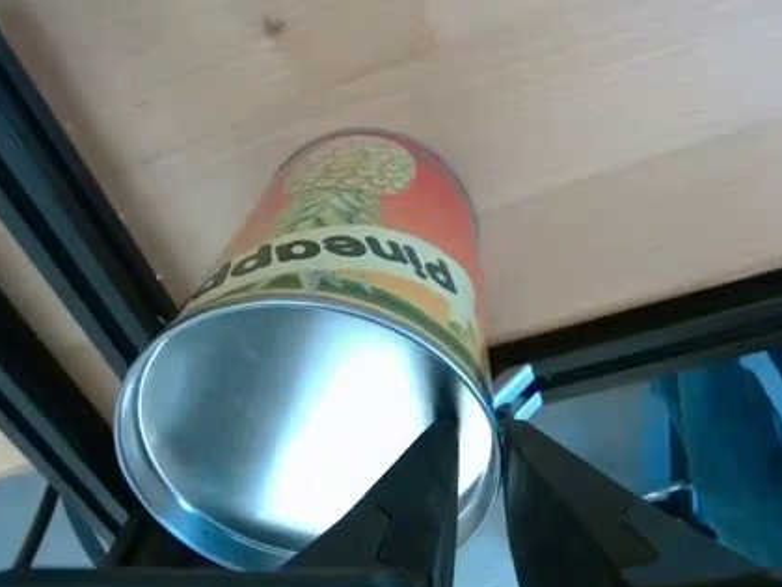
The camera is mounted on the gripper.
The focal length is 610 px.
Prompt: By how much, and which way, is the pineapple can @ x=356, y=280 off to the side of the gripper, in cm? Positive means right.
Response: -2.0

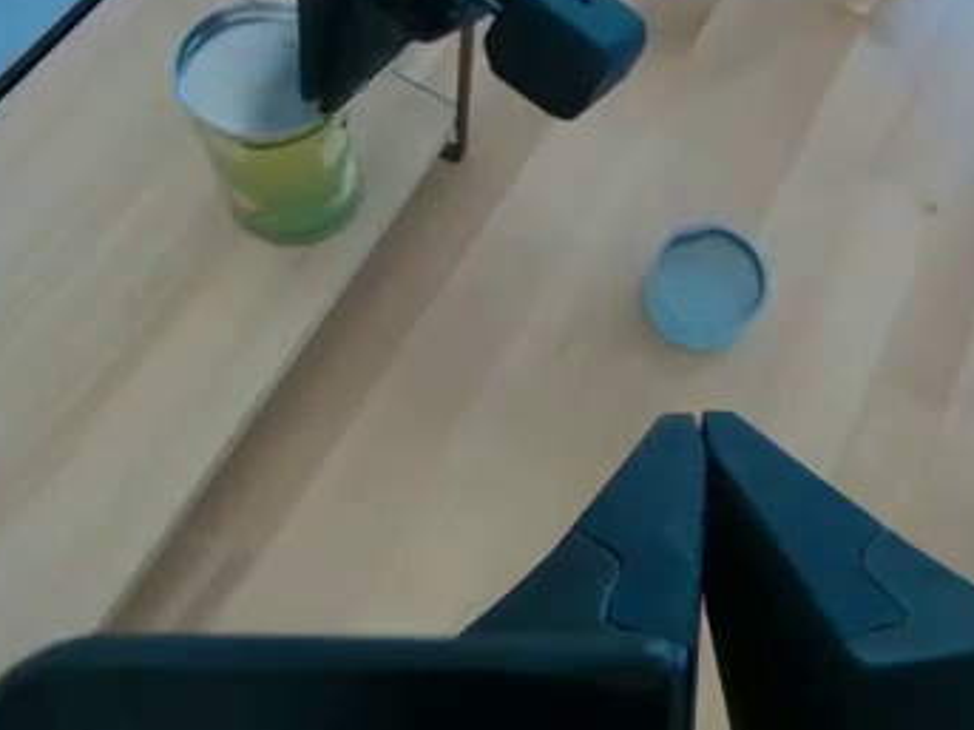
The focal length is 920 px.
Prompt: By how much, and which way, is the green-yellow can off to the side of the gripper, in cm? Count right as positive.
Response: -14.5

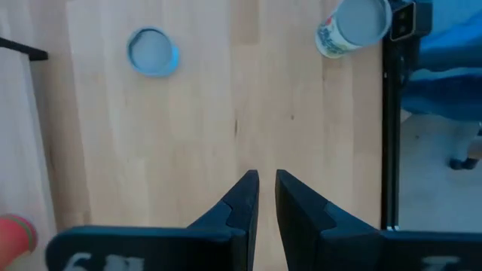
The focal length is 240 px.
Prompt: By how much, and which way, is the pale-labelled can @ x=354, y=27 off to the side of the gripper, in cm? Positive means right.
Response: 12.6

